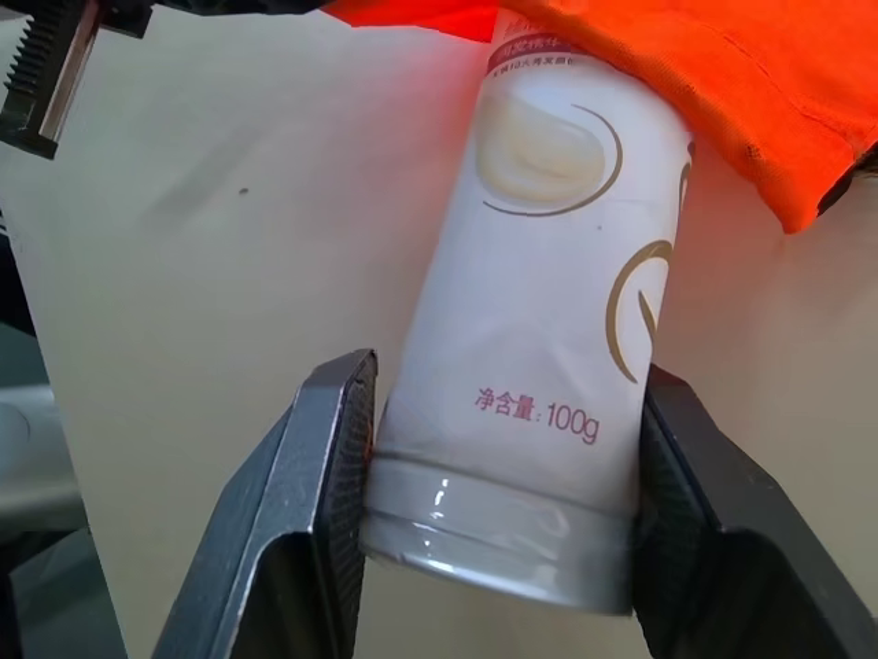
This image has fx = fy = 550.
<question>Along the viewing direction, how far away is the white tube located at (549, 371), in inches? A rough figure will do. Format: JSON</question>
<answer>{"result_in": 3}</answer>
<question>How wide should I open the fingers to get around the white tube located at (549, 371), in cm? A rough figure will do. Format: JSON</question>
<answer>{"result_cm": 4}</answer>
